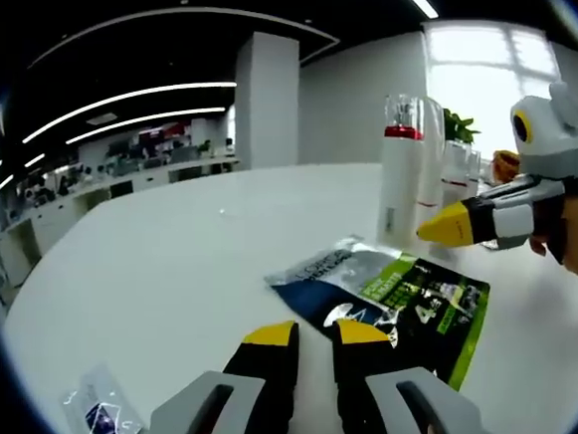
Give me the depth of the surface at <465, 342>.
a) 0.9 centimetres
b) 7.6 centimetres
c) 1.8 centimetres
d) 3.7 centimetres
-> b
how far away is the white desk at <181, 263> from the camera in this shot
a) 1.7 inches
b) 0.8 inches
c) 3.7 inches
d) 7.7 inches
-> d
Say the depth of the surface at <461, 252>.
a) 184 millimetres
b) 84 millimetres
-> a
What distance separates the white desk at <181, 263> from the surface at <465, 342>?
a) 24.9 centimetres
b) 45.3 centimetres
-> a
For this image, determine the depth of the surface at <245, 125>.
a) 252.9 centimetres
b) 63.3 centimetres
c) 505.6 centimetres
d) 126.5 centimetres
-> a
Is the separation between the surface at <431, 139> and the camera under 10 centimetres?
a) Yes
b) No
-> b
